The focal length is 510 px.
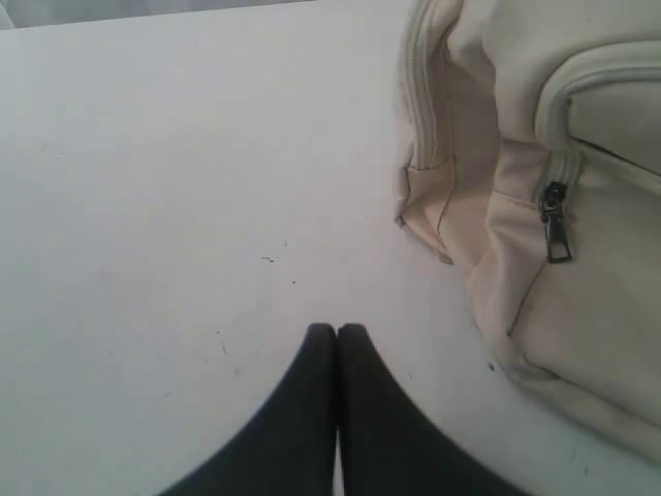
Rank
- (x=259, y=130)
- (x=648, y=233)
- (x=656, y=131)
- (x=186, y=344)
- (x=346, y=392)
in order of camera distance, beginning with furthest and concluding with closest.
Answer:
(x=259, y=130)
(x=186, y=344)
(x=648, y=233)
(x=656, y=131)
(x=346, y=392)

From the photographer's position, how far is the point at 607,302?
22.4 cm

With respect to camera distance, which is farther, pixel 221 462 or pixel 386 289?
pixel 386 289

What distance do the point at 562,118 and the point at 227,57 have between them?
447 mm

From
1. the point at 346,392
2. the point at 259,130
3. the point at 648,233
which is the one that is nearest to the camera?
the point at 346,392

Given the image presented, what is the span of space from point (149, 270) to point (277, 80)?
0.846 ft

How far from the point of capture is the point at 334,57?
0.53 metres

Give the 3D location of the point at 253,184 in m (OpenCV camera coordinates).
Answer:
(-0.057, -0.030, 0.381)

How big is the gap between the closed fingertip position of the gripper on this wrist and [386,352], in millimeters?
153

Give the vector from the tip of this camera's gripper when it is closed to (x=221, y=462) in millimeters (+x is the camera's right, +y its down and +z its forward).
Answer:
(-16, -1, -53)

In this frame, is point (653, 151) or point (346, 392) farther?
point (653, 151)

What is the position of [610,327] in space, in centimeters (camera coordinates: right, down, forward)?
(12.1, 4.4, 22.1)

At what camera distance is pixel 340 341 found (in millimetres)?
106

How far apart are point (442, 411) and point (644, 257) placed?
0.11 metres

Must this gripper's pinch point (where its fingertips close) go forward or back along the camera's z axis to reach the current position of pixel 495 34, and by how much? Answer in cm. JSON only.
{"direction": "forward", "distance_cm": 6.6}

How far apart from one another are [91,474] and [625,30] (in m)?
0.27

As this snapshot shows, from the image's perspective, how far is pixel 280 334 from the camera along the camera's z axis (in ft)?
0.92

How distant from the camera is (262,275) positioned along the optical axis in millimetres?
312

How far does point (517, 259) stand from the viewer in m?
0.26

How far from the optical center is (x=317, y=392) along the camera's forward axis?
8.6cm

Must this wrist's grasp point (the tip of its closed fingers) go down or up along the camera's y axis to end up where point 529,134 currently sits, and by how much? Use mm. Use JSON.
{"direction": "up", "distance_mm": 66}

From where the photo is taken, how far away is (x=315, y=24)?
0.60m

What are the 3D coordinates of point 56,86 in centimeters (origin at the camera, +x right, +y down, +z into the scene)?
(-28.0, -14.2, 52.7)

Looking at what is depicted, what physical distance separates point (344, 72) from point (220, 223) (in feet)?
0.77

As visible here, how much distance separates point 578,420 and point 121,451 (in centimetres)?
20.9

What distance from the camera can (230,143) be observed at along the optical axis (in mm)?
425
